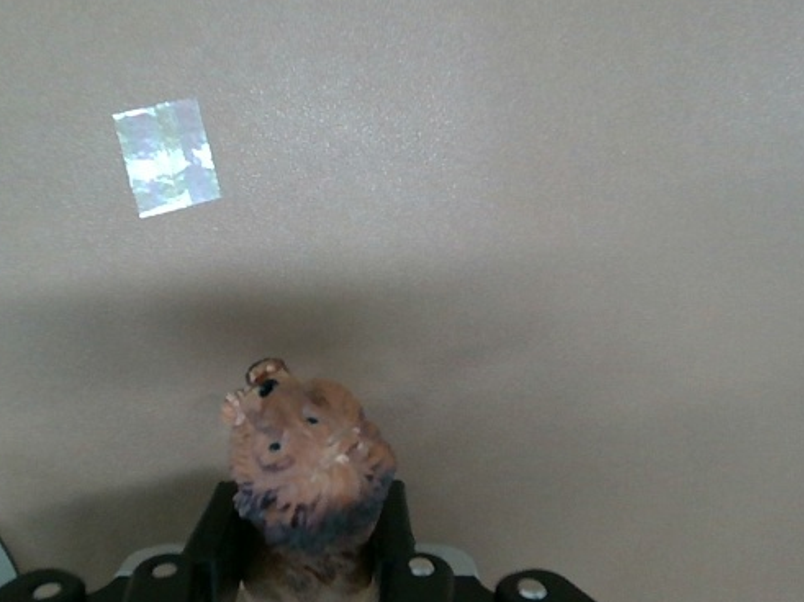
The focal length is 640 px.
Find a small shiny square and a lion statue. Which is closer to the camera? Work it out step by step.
Small shiny square: pixel (164, 159), depth ≈ 17.7 cm
Lion statue: pixel (305, 460), depth ≈ 12.3 cm
Depths: 12.3 < 17.7
Closer: lion statue
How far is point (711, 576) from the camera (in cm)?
20.7
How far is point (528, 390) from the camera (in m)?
0.195
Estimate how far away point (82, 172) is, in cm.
17.5
